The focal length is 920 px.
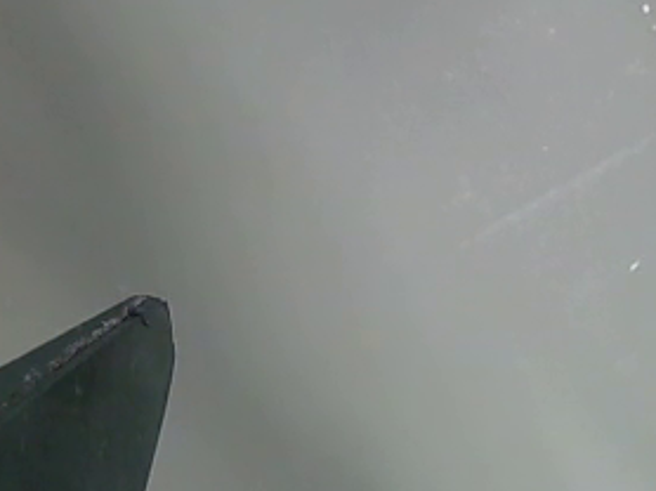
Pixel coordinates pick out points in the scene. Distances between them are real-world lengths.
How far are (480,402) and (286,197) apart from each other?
110mm

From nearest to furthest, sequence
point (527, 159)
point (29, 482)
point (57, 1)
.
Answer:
1. point (29, 482)
2. point (57, 1)
3. point (527, 159)

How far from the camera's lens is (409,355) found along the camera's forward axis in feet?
1.11

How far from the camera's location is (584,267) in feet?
1.07

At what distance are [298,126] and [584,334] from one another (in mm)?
132

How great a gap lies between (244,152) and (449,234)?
0.08 metres

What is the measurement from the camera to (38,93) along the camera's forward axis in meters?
0.29

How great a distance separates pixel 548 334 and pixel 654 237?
0.05 meters

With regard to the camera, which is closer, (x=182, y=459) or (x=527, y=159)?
(x=527, y=159)

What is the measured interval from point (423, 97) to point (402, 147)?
0.72 inches

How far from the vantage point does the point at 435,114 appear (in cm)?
30.1

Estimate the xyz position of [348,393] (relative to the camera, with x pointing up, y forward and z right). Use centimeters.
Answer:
(-5.4, 34.3, 0.8)

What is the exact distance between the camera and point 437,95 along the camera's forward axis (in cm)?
29.9

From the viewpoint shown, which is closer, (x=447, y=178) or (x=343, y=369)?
(x=447, y=178)

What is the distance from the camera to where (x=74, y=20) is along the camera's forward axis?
0.29 meters

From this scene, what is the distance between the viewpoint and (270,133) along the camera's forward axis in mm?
302

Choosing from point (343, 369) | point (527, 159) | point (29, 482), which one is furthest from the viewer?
point (343, 369)

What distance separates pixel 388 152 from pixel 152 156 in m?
0.08

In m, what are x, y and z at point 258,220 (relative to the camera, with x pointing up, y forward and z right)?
(0.009, 0.314, -0.023)

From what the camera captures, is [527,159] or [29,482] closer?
[29,482]

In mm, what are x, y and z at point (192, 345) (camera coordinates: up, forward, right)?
(-35, 332, -47)

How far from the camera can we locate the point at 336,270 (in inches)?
12.71

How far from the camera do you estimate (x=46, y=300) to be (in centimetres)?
32.3
